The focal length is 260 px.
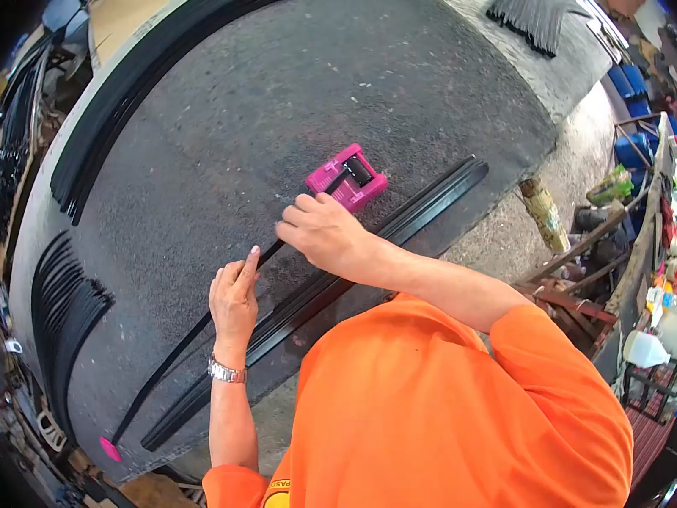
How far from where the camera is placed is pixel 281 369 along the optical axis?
0.48m

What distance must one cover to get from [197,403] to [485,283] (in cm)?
64.6

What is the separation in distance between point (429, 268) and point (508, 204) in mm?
1321

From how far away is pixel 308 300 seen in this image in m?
0.47

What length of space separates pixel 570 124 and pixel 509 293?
2.04m

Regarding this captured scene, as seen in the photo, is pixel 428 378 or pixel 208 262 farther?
pixel 208 262

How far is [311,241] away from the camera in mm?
319

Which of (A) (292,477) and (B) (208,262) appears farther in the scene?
(B) (208,262)

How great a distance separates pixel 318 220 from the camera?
319 millimetres

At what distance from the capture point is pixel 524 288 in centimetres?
130.8

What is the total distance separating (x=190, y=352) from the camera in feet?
1.54

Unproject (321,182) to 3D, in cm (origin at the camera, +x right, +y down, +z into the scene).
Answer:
(-3.0, -12.1, 42.8)

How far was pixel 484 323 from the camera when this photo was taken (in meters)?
0.28

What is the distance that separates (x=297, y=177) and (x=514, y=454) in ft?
1.63

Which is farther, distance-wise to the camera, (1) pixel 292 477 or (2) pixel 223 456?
(2) pixel 223 456

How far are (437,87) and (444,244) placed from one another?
1.096 feet

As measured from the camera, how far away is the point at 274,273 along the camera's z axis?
469 mm

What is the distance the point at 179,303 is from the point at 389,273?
438 millimetres

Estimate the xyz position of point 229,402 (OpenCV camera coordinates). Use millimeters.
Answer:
(-165, 218, 319)

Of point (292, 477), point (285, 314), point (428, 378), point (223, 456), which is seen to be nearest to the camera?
point (292, 477)

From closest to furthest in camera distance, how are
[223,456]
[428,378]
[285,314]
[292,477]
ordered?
[292,477] → [428,378] → [223,456] → [285,314]

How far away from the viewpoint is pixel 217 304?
355 mm

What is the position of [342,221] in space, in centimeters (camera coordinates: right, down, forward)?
(0.5, -4.1, 32.6)
